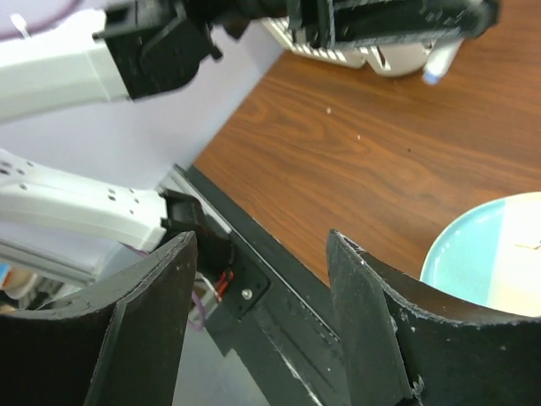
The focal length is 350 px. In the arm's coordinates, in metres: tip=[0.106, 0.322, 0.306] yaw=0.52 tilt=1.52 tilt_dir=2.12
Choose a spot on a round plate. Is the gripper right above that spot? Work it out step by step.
Round plate: pixel (484, 259)
Going straight down, the gripper lands at: (428, 360)
Error right in the image: about 0.078 m
Error up in the image: about 0.082 m
Image right, in the arm's axes = (cos(yaw), sin(yaw)) = (cos(0.52), sin(0.52)) = (0.868, 0.497)
Image up, in the arm's axes = (-sin(yaw), cos(yaw)) = (-0.497, 0.868)
Move = error right * image right + error up * image up = 0.078 * (0.868, 0.497) + 0.082 * (-0.497, 0.868) = (0.027, 0.110) m
Target = tip + move = (0.106, 0.322) + (0.027, 0.110) = (0.133, 0.432) m
Distance to move = sqrt(0.027^2 + 0.110^2) = 0.113 m
Lined up (within 0.02 m)? 0.113 >= 0.02, so no
